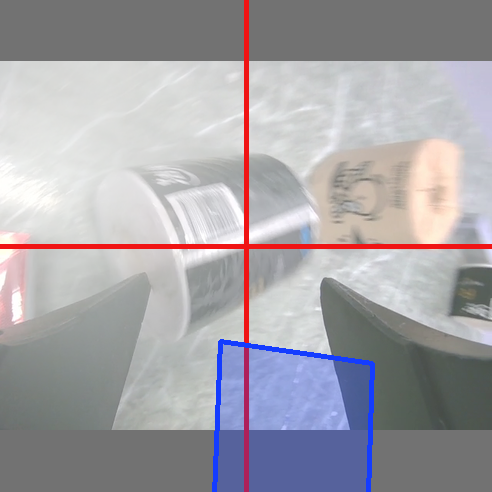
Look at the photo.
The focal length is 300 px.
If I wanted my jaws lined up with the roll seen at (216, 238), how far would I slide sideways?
left by 0.8 centimeters
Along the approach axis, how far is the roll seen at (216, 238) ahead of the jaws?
roughly 1.5 centimeters
